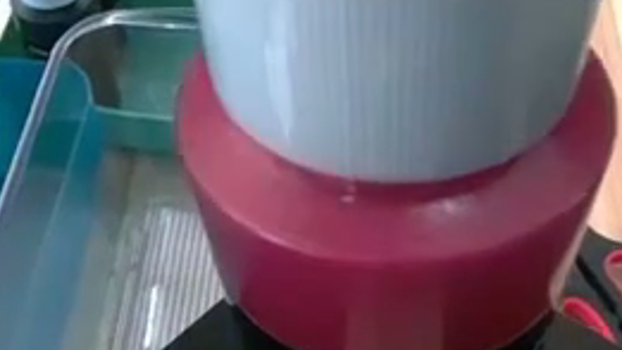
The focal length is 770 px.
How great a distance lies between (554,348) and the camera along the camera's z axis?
8.1 centimetres

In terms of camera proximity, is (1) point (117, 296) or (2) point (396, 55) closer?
(2) point (396, 55)

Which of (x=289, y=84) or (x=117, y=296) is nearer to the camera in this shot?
(x=289, y=84)

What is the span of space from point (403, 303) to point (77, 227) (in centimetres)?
26.8

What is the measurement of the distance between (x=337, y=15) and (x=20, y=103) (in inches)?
11.83

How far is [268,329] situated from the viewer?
2.45 inches

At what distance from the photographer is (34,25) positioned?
30.4 centimetres

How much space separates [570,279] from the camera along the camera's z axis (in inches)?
12.80

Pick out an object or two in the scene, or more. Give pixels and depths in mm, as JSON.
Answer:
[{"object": "red paint bottle", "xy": [382, 189], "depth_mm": 49}]

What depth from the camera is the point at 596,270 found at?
328 mm

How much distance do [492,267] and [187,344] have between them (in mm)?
42

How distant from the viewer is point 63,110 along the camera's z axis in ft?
0.850

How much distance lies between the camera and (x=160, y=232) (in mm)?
338

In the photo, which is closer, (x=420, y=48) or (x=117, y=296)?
(x=420, y=48)

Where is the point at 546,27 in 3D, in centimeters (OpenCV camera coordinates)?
(1.3, -0.8, 4.2)

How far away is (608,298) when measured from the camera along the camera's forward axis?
32.1cm

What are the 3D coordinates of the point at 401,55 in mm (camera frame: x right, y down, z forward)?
(5, -6, 41)
